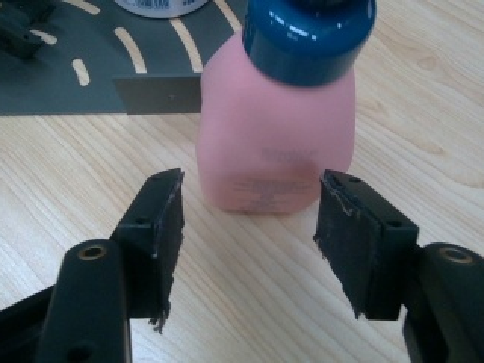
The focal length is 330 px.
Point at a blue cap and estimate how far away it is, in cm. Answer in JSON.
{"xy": [304, 35], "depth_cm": 9.1}
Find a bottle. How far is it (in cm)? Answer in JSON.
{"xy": [276, 136], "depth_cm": 11.8}
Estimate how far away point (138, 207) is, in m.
0.08
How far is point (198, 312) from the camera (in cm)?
18.4
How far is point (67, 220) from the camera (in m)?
0.20
